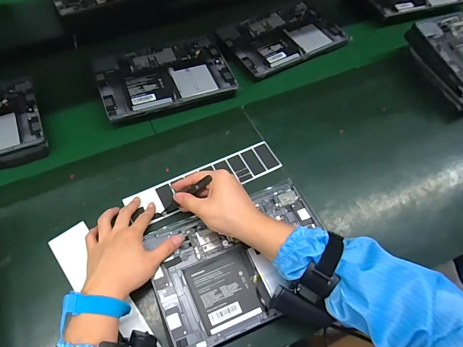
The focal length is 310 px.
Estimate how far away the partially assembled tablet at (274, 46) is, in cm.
66.0
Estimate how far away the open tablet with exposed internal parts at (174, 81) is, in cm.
59.4
